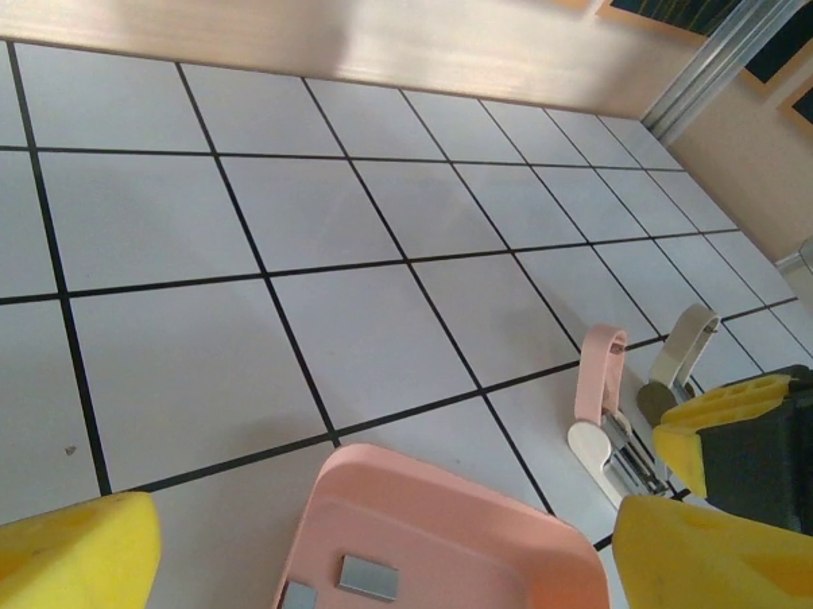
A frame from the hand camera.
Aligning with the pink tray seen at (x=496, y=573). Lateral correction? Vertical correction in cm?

right by 5, down by 14

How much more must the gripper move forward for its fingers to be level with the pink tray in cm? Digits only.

10

